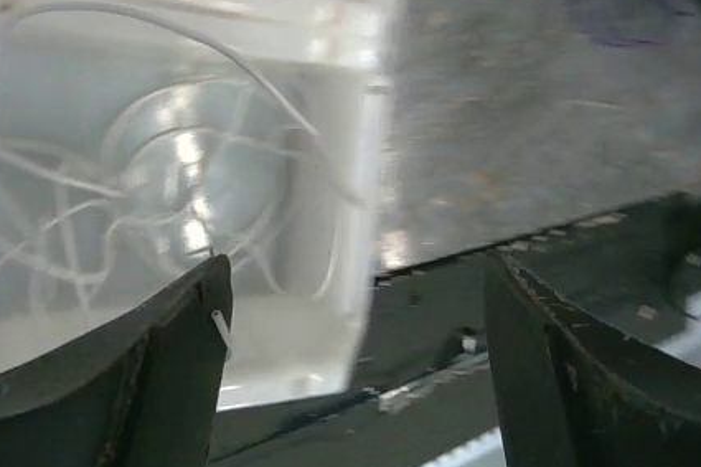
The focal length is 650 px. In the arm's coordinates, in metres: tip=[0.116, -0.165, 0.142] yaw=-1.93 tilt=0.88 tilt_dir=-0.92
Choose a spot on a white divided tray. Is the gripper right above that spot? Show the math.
White divided tray: pixel (4, 220)
Going straight down, the gripper lands at: (176, 195)
Gap right in the image ≈ -0.061 m
Gap up in the image ≈ -0.004 m
Image right, in the arm's axes = (cos(yaw), sin(yaw)) = (cos(-1.93), sin(-1.93)) = (-0.352, -0.936)
Image up, in the arm's axes = (-sin(yaw), cos(yaw)) = (0.936, -0.352)
Move = gap right × image right + gap up × image up = -0.061 × (-0.352, -0.936) + (-0.004) × (0.936, -0.352) = (0.018, 0.059) m
New position = tip + move = (0.116, -0.165) + (0.018, 0.059) = (0.134, -0.106) m
Length of the move = √(0.018² + 0.059²) = 0.062 m
Lined up (within 0.02 m)? 0.062 ≥ 0.02, so no
